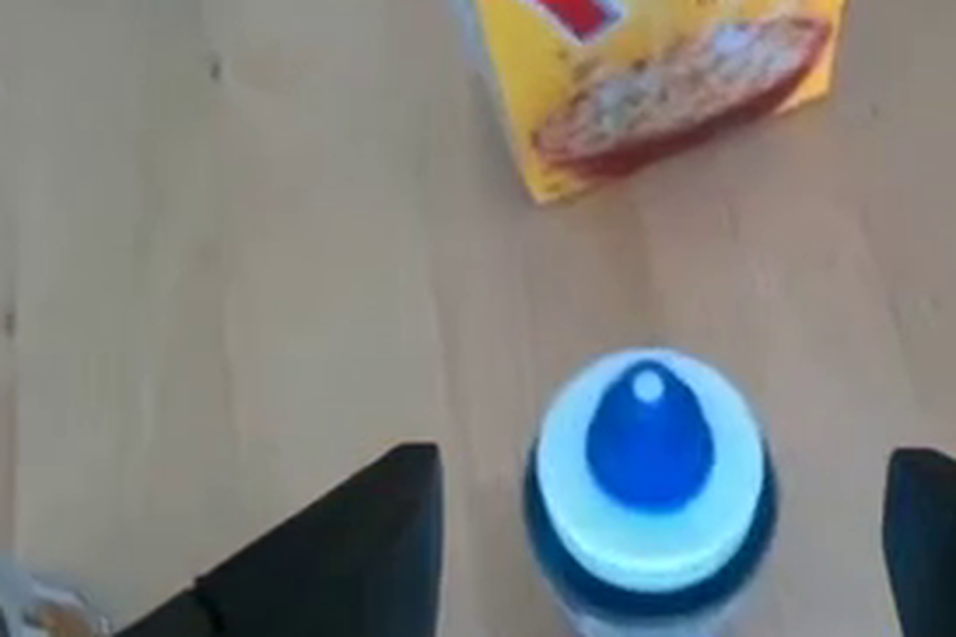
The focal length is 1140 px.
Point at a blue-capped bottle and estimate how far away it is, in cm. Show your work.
Pixel: (649, 467)
Edge pixels: (527, 512), (775, 512)
Size in the image = 775 - 527 = 248 px
Physical size ≈ 3.1 cm
Depth = focal length · physical size / size in the image = 1140 · 3.1 / 248 = 14.2 cm
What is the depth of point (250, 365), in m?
0.245
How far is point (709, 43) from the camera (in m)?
0.224
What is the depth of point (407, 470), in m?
0.098
